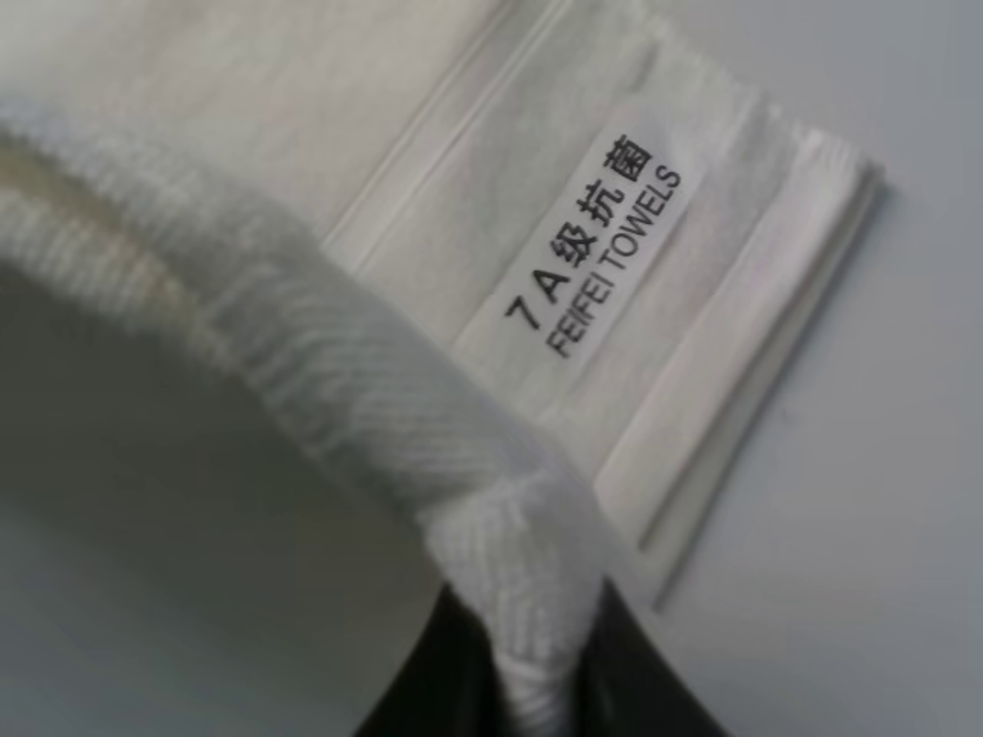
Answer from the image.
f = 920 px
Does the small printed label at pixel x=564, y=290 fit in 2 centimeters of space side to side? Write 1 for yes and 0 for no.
0
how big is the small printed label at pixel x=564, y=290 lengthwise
around 8.0 centimeters
